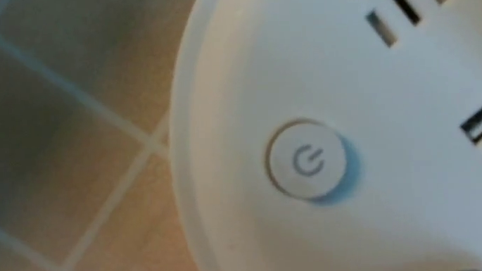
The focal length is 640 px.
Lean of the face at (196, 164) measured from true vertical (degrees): 69
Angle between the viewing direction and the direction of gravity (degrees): 2
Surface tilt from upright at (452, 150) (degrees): 88
